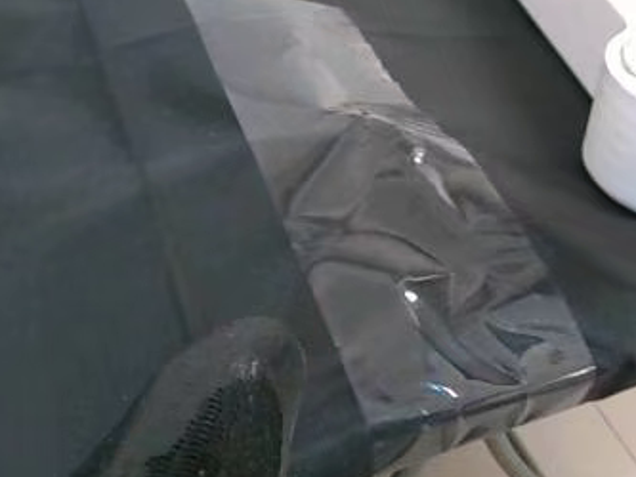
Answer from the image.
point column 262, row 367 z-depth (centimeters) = 8.9
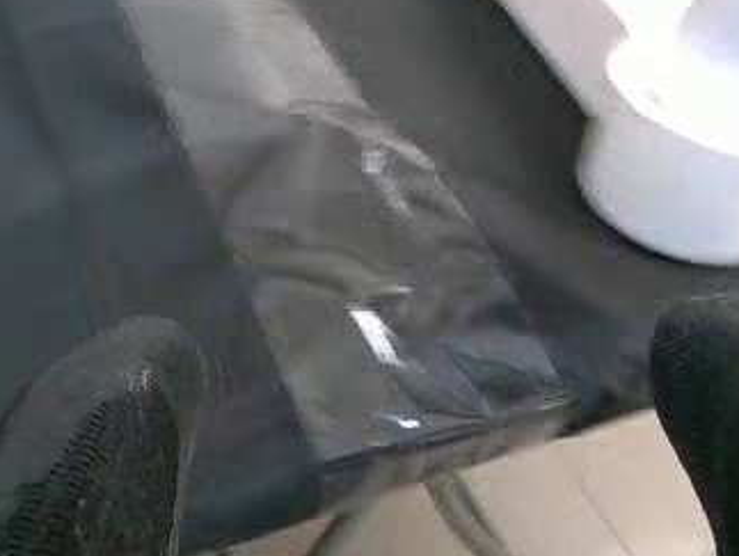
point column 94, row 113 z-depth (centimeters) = 21.1
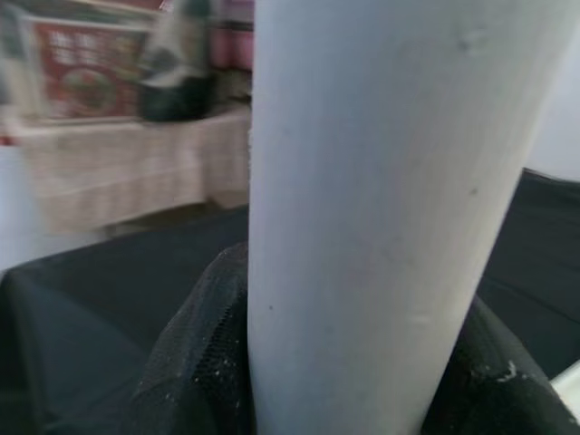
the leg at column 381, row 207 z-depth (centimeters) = 5.1
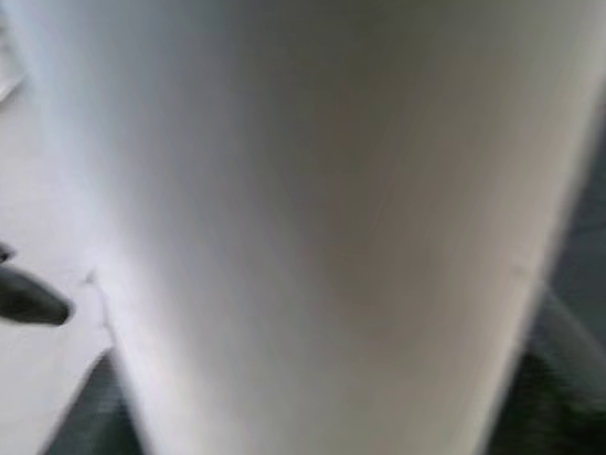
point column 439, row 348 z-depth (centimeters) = 5.4
